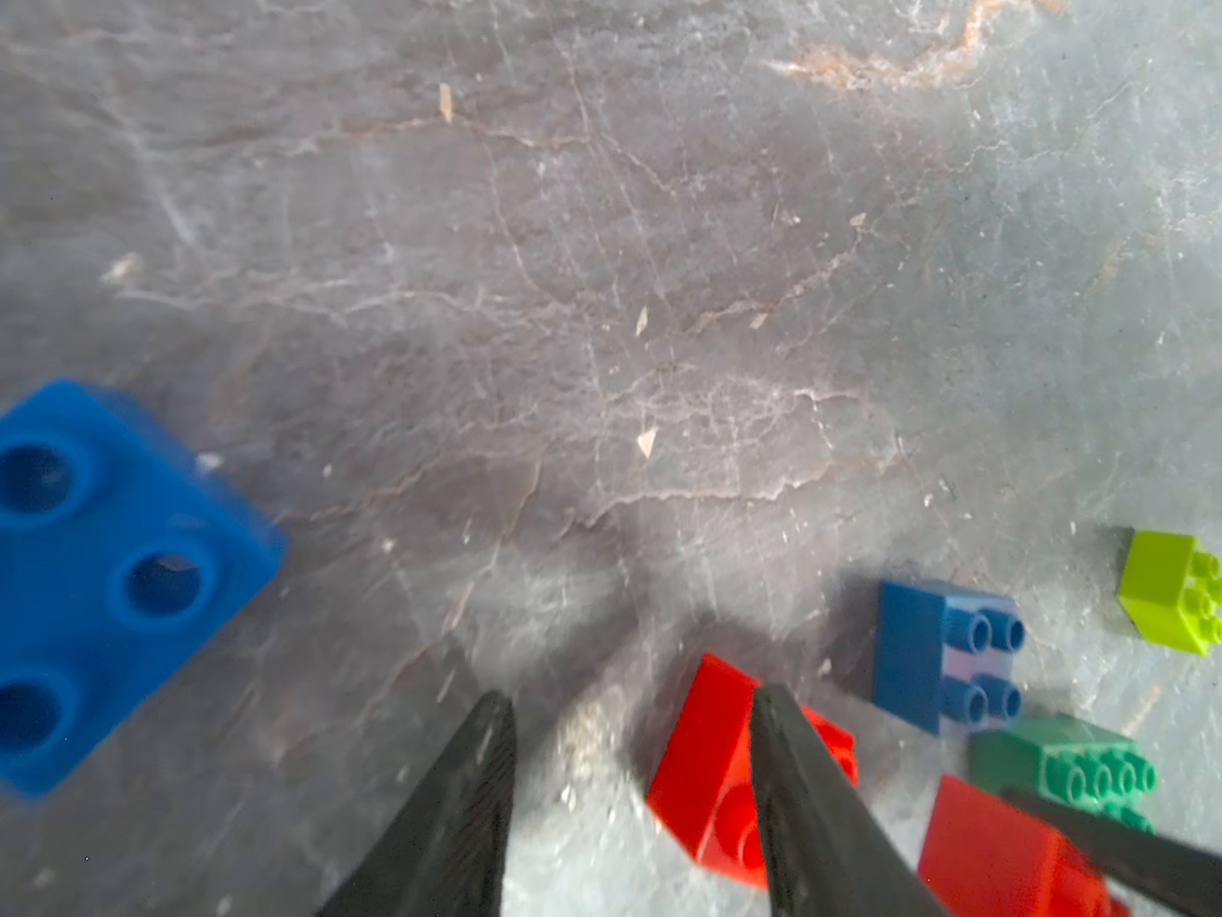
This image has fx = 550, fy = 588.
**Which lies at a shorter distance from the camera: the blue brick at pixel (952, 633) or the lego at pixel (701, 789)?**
The lego, it seems.

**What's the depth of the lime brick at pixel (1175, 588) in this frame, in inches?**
About 8.1 in.

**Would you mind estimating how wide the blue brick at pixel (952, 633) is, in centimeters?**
Something like 3.5 cm.

